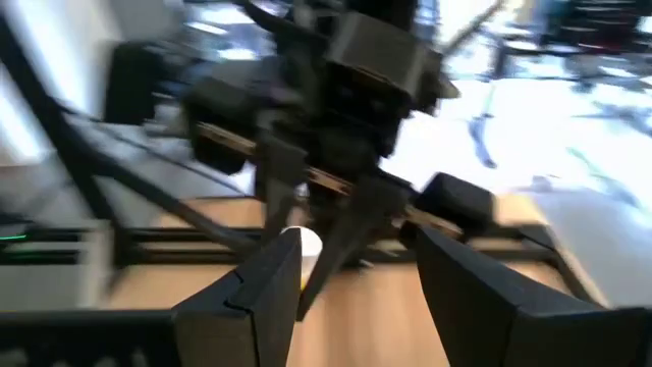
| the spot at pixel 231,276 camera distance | 7 cm. |
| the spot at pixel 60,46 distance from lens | 238 cm. |
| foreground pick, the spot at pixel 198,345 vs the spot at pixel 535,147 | The spot at pixel 198,345. |
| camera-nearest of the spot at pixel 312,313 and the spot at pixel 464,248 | The spot at pixel 464,248. |
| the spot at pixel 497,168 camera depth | 223 cm. |
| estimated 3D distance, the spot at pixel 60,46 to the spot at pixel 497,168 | 324 cm. |
